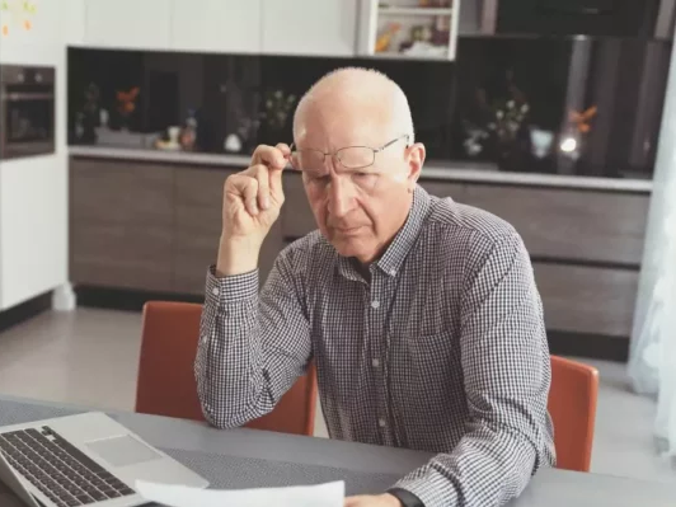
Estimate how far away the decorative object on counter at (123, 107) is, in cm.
533.2
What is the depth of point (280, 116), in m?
5.188
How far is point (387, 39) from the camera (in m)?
4.660
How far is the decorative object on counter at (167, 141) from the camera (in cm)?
516.0
